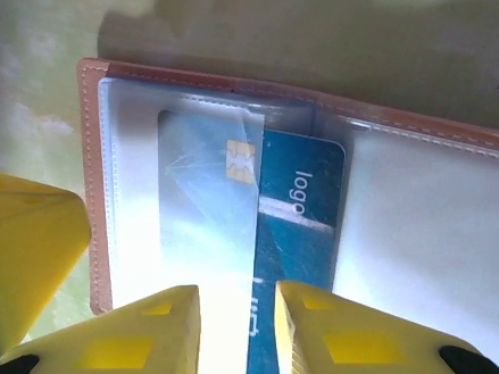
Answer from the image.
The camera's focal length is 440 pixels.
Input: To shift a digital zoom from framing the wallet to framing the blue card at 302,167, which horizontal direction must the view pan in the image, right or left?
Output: Left
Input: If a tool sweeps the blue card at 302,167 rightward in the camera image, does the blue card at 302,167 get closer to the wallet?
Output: Yes
